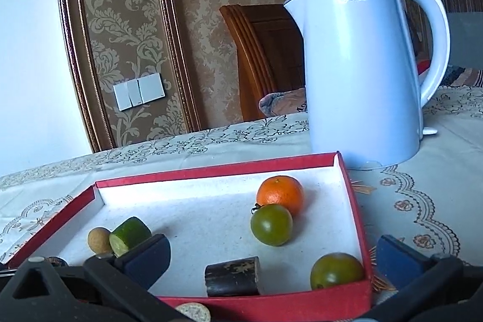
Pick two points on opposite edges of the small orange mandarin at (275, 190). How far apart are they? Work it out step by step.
True size ≈ 4.2 cm
Opposite edges: (260, 186), (304, 199)
Size in pixels = √((304 − 260)² + (199 − 186)²) = 46 px
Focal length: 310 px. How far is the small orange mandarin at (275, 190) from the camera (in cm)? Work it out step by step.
Distance = focal length × true size / size in pixels = 310 × 4.2 / 46 = 28.3 cm
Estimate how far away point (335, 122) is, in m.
0.367
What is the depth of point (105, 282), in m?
0.069
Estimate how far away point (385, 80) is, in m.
0.335
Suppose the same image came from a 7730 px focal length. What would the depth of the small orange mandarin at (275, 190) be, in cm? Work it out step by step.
Distance = focal length × true size / size in pixels = 7730 × 4.2 / 46 = 705.8 cm
